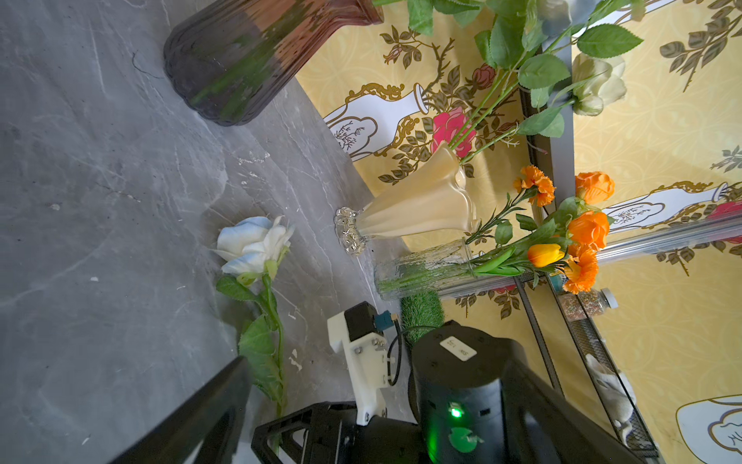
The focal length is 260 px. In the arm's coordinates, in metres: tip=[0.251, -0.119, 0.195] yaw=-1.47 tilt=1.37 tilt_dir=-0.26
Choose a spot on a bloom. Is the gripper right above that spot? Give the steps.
Bloom: at (253, 244)
Spot straight below the gripper: (120, 408)
Gap right in the image ≈ 0.021 m
Gap up in the image ≈ 0.117 m
Image right, in the arm's axes = (cos(yaw), sin(yaw)) = (cos(-1.47), sin(-1.47)) = (0.101, -0.995)
Image up, in the arm's axes = (-sin(yaw), cos(yaw)) = (0.995, 0.101)
Move = gap right × image right + gap up × image up = 0.021 × (0.101, -0.995) + 0.117 × (0.995, 0.101) = (0.119, -0.009) m
New position = tip + move = (0.251, -0.119) + (0.119, -0.009) = (0.370, -0.128) m
Length of the move = √(0.119² + (-0.009)²) = 0.119 m
Lined up (within 0.02 m)? 0.119 ≥ 0.02, so no
